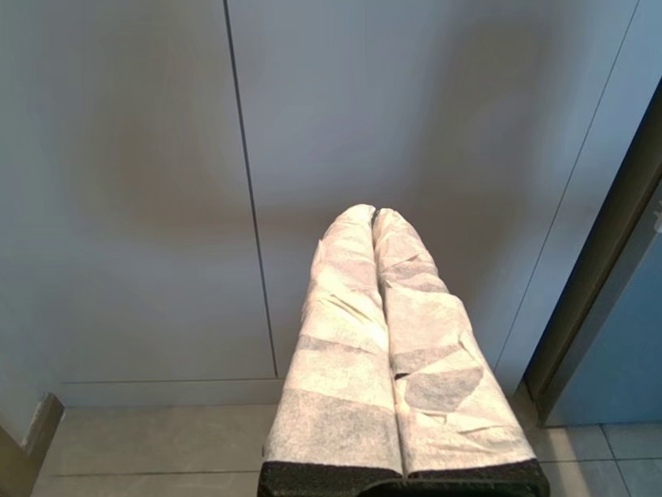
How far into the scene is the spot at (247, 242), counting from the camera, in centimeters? 82.3
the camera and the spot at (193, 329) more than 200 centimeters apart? No
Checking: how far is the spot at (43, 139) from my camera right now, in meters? 0.671
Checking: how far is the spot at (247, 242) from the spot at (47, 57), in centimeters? 35.8
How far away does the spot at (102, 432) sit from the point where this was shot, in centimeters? 110.0
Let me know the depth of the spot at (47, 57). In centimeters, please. 60.1
